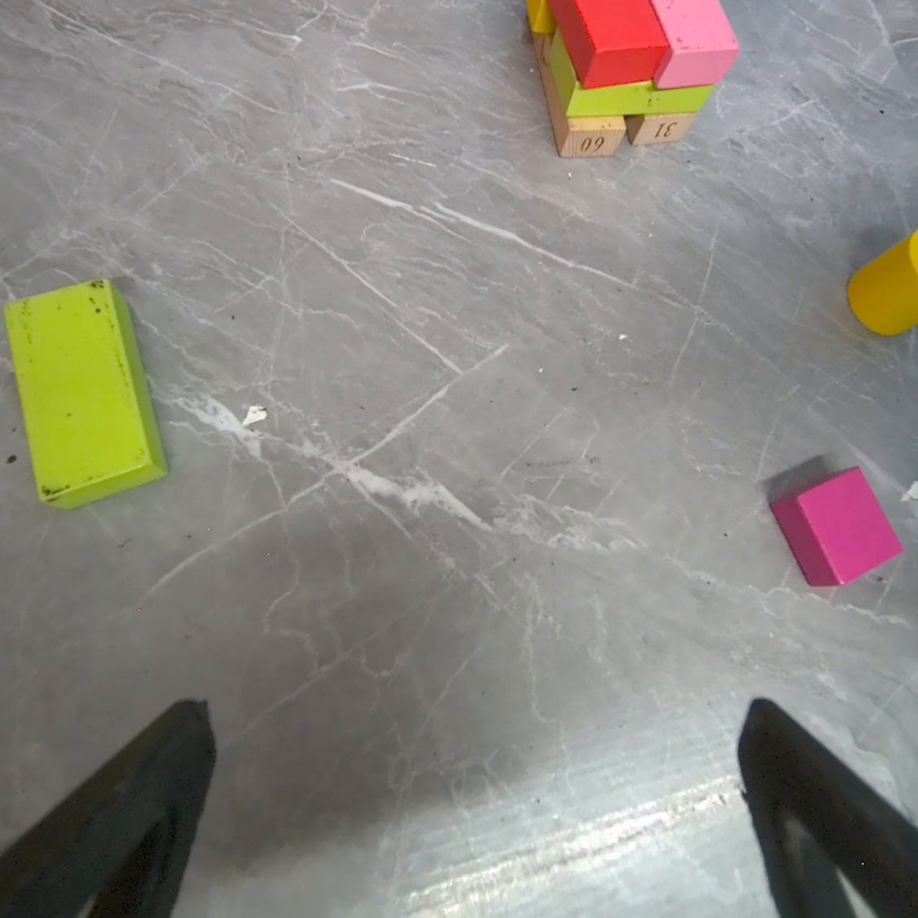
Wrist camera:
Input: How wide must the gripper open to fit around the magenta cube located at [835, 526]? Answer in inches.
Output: That'd be about 1.3 inches.
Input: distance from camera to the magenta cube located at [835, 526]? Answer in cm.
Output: That's 18.8 centimeters.
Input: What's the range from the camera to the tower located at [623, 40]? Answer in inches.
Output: The tower located at [623, 40] sits about 7.7 inches away.
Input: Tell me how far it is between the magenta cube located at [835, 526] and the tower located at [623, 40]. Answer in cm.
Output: Approximately 17.5 centimeters.
